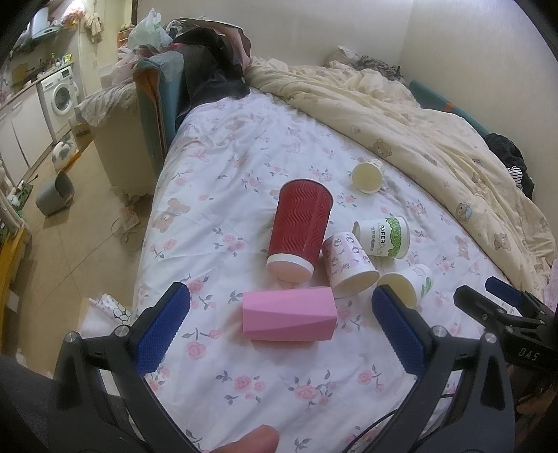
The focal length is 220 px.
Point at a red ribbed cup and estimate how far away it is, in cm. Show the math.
Location: (305, 205)
Edge pixels: (284, 279), (311, 180)
Size in pixels = √((311 - 284)² + (279 - 180)²) = 103 px
Real size ≈ 14.3 cm
Depth = focal length × real size / size in pixels = 220 × 14.3 / 103 = 30.5 cm
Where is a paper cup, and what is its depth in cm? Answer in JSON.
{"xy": [351, 273], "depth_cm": 23.8}
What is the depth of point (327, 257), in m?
0.278
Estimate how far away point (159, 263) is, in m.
0.240
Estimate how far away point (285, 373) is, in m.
0.198
